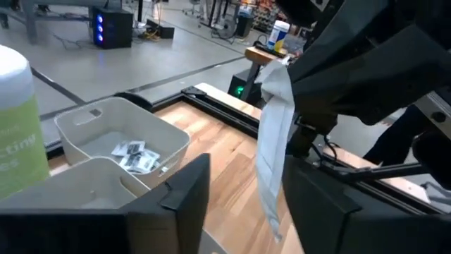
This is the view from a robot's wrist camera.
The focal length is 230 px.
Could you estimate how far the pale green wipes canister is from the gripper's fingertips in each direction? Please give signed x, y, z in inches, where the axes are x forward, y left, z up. (5.3, 9.0, -0.8)
